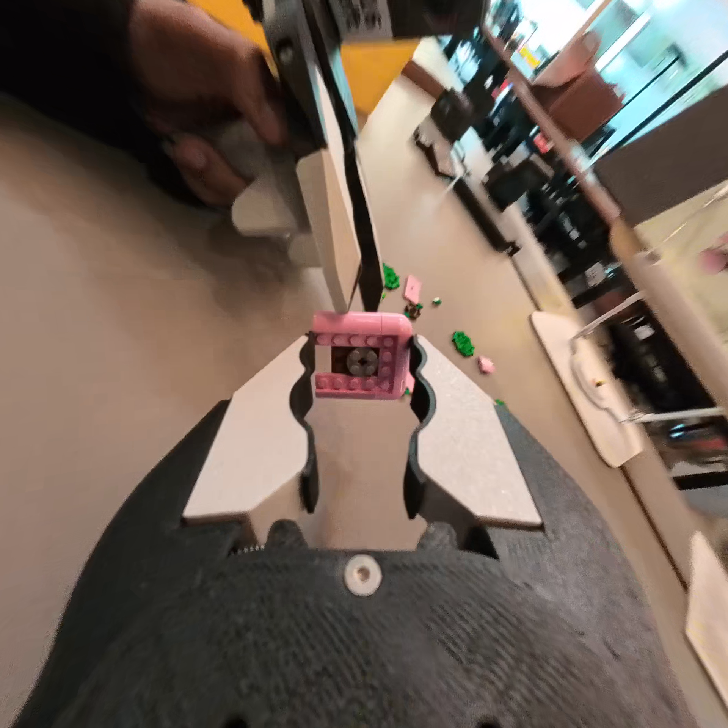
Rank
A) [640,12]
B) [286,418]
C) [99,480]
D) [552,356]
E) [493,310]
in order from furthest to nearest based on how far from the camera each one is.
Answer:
[640,12] → [552,356] → [493,310] → [99,480] → [286,418]

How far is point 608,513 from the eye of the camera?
32.6 cm

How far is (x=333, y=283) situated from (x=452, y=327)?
209mm

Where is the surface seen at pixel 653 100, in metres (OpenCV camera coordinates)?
(3.931, -3.581, 4.147)

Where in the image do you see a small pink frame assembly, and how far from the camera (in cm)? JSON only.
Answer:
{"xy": [360, 360], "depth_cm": 15.1}

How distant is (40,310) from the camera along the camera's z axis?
0.133 m

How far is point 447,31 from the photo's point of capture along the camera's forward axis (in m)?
0.161

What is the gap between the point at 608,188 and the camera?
1.106 feet

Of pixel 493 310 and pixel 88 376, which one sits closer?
pixel 88 376

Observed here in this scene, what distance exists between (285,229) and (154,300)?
8.2 centimetres

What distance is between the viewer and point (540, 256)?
0.609 meters

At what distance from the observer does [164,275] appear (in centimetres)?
17.0

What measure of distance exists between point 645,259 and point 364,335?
1.156ft

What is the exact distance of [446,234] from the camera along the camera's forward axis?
40.5cm

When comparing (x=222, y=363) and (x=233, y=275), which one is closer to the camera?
(x=222, y=363)

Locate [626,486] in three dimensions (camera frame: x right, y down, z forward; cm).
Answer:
(32.4, 15.1, 37.7)

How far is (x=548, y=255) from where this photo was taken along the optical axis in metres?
2.629

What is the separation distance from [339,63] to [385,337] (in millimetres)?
153
